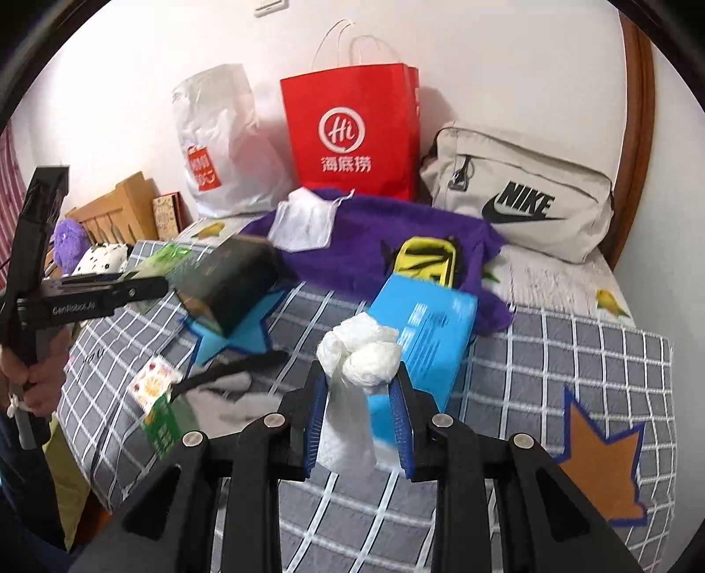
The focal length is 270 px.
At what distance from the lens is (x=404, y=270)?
316 mm

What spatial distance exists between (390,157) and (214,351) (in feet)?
1.287

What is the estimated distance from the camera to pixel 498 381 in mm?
222

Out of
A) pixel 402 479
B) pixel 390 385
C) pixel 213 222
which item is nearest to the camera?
pixel 390 385

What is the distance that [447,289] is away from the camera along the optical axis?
9.32 inches

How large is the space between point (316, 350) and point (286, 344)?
0.111 ft

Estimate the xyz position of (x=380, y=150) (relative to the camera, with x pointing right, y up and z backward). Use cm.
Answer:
(3.7, 25.0, -40.6)

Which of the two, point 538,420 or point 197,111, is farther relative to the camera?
point 197,111

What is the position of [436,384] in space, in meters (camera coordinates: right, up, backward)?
(0.053, -0.056, -0.171)

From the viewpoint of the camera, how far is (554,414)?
0.618 ft

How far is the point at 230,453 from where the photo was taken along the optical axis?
64mm

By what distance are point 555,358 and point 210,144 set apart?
613 millimetres

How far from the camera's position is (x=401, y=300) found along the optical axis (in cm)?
23.1

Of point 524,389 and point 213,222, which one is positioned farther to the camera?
point 213,222

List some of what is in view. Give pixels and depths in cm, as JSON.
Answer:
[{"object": "knotted white cloth", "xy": [359, 352], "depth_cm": 10.7}, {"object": "white glove", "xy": [211, 413], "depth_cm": 19.6}]

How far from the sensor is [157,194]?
0.769 meters

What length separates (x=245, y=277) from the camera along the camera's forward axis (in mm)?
294

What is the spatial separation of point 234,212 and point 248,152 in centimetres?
13.4
